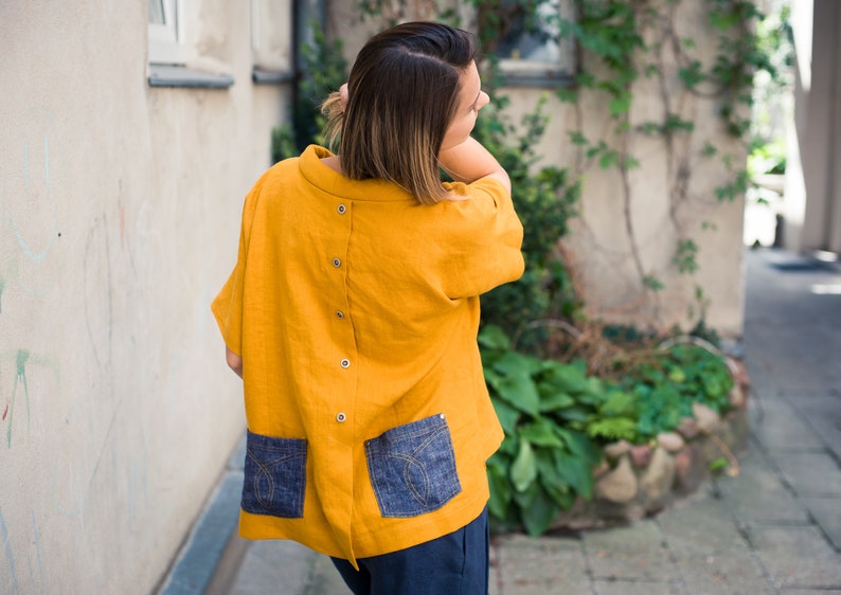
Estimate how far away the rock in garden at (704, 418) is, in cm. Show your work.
Edge pixels: (705, 404), (705, 433)
Actual size ~ 13.6 cm
Size in the image = 433 - 404 = 29 px
Focal length ~ 920 px
Depth = focal length * actual size / size in the image = 920 * 13.6 / 29 = 431.4 cm
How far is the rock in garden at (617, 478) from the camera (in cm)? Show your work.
Edge pixels: (625, 455), (624, 503)
Actual size ~ 21.0 cm
Size in the image = sqrt((625 - 624)**2 + (503 - 455)**2) = 48 px
Depth = focal length * actual size / size in the image = 920 * 21.0 / 48 = 402.5 cm
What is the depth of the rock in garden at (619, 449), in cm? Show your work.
Edge pixels: (604, 453), (631, 444)
Actual size ~ 12.2 cm
Size in the image = sqrt((631 - 604)**2 + (453 - 444)**2) = 28 px
Depth = focal length * actual size / size in the image = 920 * 12.2 / 28 = 400.9 cm
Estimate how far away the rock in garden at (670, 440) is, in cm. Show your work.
Edge pixels: (657, 441), (684, 442)
Actual size ~ 12.4 cm
Size in the image = sqrt((684 - 657)**2 + (442 - 441)**2) = 27 px
Depth = focal length * actual size / size in the image = 920 * 12.4 / 27 = 422.5 cm
